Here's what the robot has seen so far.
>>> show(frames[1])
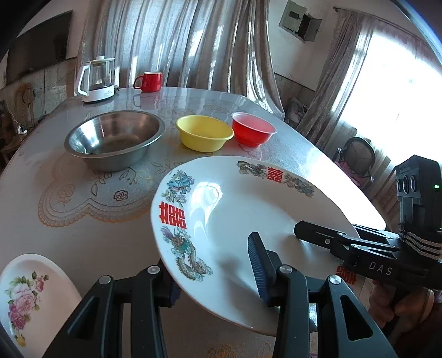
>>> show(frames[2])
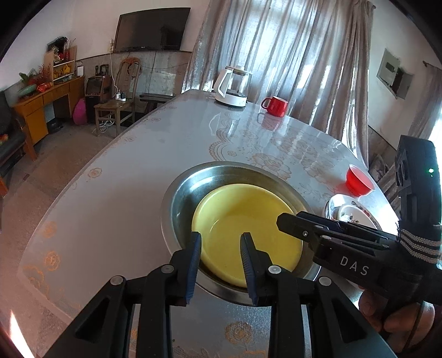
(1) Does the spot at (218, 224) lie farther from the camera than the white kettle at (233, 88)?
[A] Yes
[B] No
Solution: [B]
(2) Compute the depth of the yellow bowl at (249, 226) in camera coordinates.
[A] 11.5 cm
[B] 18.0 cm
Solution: [B]
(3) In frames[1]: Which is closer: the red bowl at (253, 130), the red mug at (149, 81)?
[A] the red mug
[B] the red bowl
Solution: [B]
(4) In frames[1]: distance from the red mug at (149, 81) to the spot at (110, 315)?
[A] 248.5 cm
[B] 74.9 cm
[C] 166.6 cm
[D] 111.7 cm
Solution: [B]
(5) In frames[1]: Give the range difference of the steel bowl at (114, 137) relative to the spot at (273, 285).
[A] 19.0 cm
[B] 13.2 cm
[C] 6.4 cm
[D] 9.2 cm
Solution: [A]
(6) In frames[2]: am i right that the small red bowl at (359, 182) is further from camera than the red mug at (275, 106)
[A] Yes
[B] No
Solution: [B]
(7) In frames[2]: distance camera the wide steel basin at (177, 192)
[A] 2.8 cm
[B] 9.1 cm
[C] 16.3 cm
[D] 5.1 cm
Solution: [C]
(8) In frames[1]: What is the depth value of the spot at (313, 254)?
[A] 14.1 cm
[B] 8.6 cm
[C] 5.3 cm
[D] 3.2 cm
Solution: [A]
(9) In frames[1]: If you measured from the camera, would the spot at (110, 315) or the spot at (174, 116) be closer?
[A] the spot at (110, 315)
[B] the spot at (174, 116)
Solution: [A]
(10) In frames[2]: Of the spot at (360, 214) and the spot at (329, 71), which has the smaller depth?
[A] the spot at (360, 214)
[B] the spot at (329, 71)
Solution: [A]
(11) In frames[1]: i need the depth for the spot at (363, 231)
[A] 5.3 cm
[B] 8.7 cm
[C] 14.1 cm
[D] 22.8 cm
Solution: [C]
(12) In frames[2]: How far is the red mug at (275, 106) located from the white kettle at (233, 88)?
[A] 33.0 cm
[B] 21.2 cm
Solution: [B]
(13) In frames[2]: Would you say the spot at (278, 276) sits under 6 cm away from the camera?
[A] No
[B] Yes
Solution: [A]
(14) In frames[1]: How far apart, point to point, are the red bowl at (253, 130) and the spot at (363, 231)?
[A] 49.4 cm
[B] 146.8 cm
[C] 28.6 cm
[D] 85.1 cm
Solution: [C]
